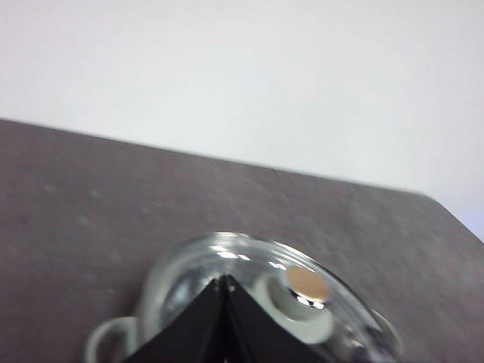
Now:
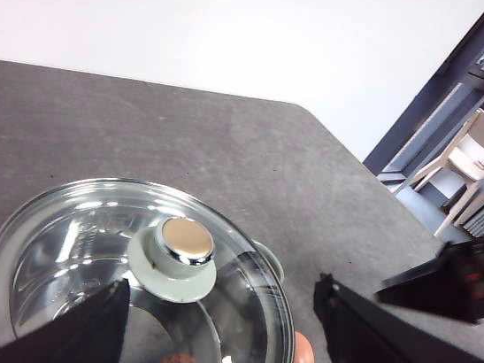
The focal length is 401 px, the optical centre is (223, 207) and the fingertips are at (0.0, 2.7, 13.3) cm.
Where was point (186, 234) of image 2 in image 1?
[307, 280]
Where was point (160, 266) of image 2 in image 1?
[282, 306]
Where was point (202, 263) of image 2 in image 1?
[319, 308]
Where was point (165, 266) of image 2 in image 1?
[285, 305]
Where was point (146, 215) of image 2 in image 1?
[269, 271]
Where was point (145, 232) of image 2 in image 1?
[271, 277]
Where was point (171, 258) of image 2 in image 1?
[292, 297]
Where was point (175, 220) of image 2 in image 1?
[298, 268]
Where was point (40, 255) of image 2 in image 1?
[185, 292]
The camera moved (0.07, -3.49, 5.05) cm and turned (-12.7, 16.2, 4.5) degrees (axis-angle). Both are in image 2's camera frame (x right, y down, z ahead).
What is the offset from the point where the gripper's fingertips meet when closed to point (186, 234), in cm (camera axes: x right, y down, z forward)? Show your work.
Same point in image 1: (307, 280)
Lens distortion: small
Without the rotation = (307, 280) rotated by (12.7, -16.2, -4.5) degrees = (193, 187)
Parallax in y = 187 - 234 = -47 px
Pixels from centre = 187 - 207 = -20 px
Depth = (focal length * move down - pixels from centre * move ahead) / parallax = (401 * (-3.49) - (-20) * 5.05) / (-47) = (-1399.49 - (-101)) / (-47) = -1298.49 / (-47) = 27.6 cm
Right of the camera = (x - centre x) * depth / focal length = (186 - 223) * 27.6 / 401 = -2.5 cm
Down from the camera = (y - centre y) * depth / focal length = (234 - 207) * 27.6 / 401 = 1.9 cm
From the fingertips = (right, down, depth) - fingertips = (-2.5, 1.9, 27.6) - (0.0, 2.7, 13.3) = (-2.5, -0.8, 14.3) cm
Between the fingers? no
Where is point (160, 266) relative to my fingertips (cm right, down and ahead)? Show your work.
Same point in image 1: (282, 306)
Lens distortion: small
Without the rotation = (282, 306) rotated by (12.7, -16.2, -4.5) degrees = (171, 214)
Parallax in y = 214 - 266 = -52 px
Pixels from centre = 214 - 207 = 7 px
Depth = (focal length * move down - pixels from centre * move ahead) / parallax = (401 * (-3.49) - 7 * 5.05) / (-52) = (-1399.49 - 35.35) / (-52) = -1434.84 / (-52) = 27.6 cm
Right of the camera = (x - centre x) * depth / focal length = (160 - 223) * 27.6 / 401 = -4.3 cm
Down from the camera = (y - centre y) * depth / focal length = (266 - 207) * 27.6 / 401 = 4.1 cm
From the fingertips = (right, down, depth) - fingertips = (-4.3, 4.1, 27.6) - (0.0, 2.7, 13.3) = (-4.3, 1.4, 14.3) cm
Between the fingers? no
